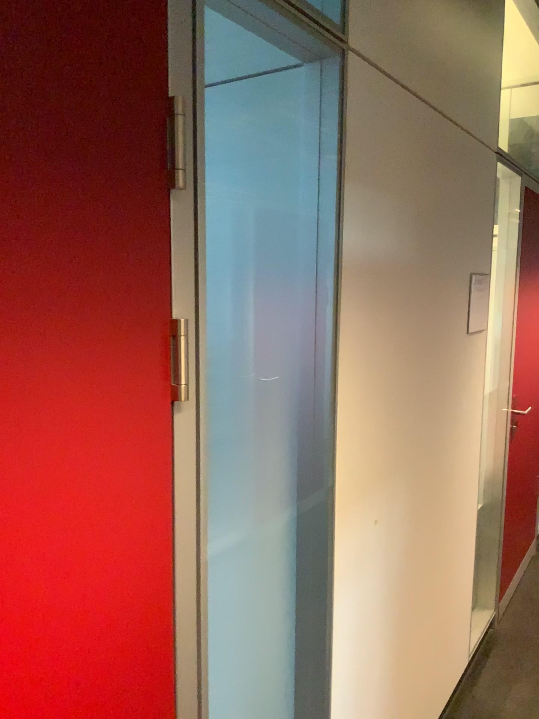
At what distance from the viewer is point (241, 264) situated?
1493 mm

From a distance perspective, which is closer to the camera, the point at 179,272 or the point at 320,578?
the point at 179,272

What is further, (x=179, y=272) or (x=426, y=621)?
(x=426, y=621)

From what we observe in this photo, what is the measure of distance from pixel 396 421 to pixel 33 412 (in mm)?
1144

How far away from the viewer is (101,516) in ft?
2.56

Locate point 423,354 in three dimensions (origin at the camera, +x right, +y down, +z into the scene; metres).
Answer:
(0.47, 0.01, 1.81)

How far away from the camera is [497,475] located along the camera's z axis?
2.85 m

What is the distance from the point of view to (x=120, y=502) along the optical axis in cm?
81

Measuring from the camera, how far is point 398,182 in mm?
1526

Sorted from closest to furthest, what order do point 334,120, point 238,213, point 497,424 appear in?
point 334,120
point 238,213
point 497,424

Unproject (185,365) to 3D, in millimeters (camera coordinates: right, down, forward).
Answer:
(-125, 20, 898)

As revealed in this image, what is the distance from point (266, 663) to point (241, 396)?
70 cm

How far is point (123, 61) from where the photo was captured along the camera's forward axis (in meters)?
0.75

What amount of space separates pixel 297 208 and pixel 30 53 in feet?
2.48

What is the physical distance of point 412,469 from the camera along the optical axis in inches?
70.6

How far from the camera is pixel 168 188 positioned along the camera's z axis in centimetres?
84

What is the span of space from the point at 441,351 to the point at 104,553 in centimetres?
142

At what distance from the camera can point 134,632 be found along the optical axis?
2.81 feet

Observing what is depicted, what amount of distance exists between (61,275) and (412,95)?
1219mm

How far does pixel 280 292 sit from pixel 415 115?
64 centimetres

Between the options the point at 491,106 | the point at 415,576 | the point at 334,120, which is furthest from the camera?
the point at 491,106

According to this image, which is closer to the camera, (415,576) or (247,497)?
(247,497)

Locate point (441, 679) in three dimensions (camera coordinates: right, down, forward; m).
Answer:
(0.65, 1.24, 2.25)
